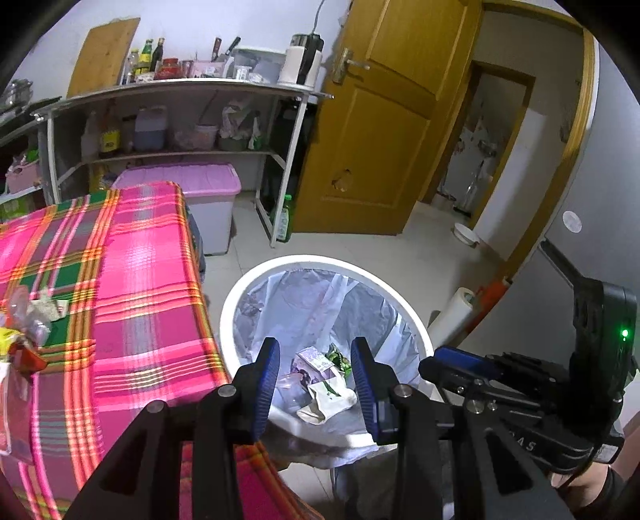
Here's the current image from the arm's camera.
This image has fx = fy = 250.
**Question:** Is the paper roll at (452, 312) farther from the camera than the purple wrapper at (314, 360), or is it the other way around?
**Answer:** paper roll

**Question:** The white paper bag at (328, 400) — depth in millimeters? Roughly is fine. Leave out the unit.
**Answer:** 261

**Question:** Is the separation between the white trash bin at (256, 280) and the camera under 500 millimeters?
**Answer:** yes

